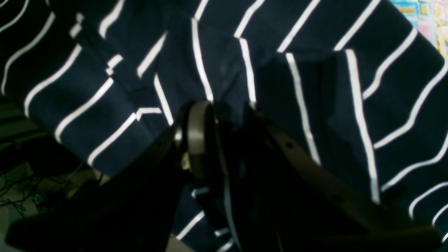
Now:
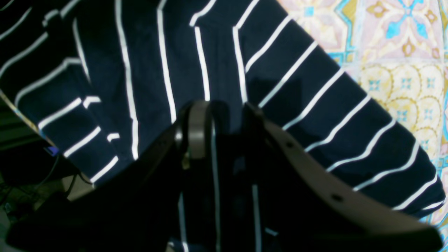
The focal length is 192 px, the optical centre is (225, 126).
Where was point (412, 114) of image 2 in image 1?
out of view
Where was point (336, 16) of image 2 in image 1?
out of view
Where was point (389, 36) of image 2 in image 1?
out of view
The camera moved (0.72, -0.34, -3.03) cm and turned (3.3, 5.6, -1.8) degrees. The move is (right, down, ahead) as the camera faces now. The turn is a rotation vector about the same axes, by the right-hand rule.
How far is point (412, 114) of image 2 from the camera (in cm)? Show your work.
Same point in image 1: out of view, so can't triangulate
Depth by eye ≈ 16.8 cm
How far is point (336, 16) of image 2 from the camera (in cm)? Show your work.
Same point in image 1: out of view, so can't triangulate
Depth by eye ≈ 15.4 cm
